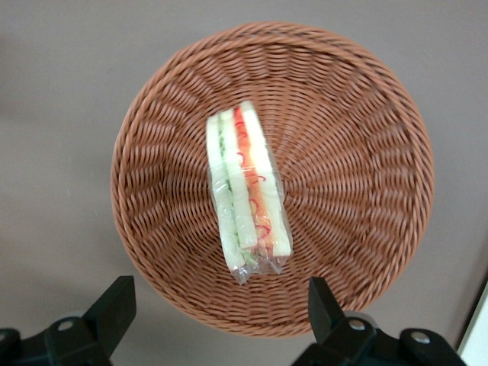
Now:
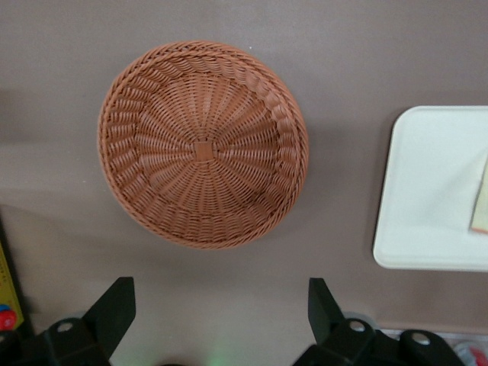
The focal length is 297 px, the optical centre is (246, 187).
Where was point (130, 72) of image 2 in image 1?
[204, 47]
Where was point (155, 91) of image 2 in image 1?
[221, 89]
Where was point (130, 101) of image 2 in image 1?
[184, 93]
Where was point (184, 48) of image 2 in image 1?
[296, 35]
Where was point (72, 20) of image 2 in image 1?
out of view
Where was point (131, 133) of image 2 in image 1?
[166, 140]
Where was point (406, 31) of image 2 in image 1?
out of view
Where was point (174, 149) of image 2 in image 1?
hidden
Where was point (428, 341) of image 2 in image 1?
on the gripper
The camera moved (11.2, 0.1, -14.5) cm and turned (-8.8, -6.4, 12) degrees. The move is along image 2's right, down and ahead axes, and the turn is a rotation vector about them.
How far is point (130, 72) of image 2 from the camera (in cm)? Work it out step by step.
Match in image 1: (204, 47)
Lens distortion: small
With the camera's turn undone = (204, 47) rotated by (8.8, 6.4, -12) degrees = (200, -1)
Disparity in y = -1 - 72 = -73 px
Pixels from centre = -1 - 187 = -188 px
Depth = (focal length · move down - pixels from centre · move ahead) / disparity = (297 · 0.1 - (-188) · (-14.5)) / (-73) = (29.7 - 2726) / (-73) = -2696.3 / (-73) = 36.9 cm
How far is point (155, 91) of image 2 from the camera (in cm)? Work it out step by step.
Match in image 1: (221, 89)
Lens distortion: small
With the camera's turn undone = (221, 89) rotated by (8.8, 6.4, -12) degrees = (228, 41)
Disparity in x = 228 - 155 = 73 px
Pixels from centre = 228 - 246 = -18 px
Depth = (focal length · move right - pixels from centre · move ahead) / disparity = (297 · 11.2 - (-18) · (-14.5)) / 73 = (3326.4 - 261) / 73 = 3065.4 / 73 = 42.0 cm
